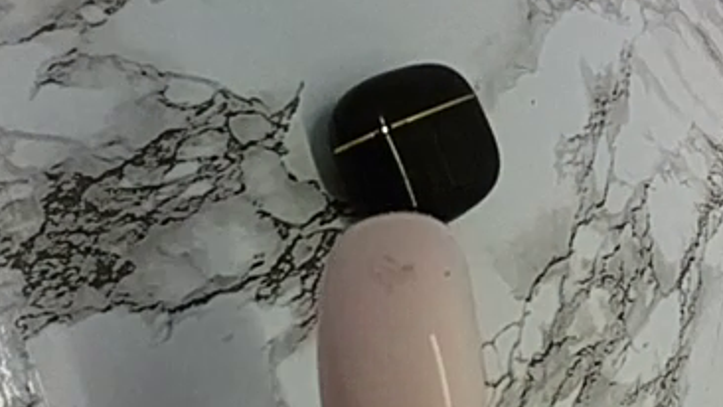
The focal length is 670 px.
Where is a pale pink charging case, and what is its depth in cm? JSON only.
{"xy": [398, 334], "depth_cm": 7.4}
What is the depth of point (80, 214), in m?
0.13
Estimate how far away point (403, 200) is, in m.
0.17
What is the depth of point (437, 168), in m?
0.17
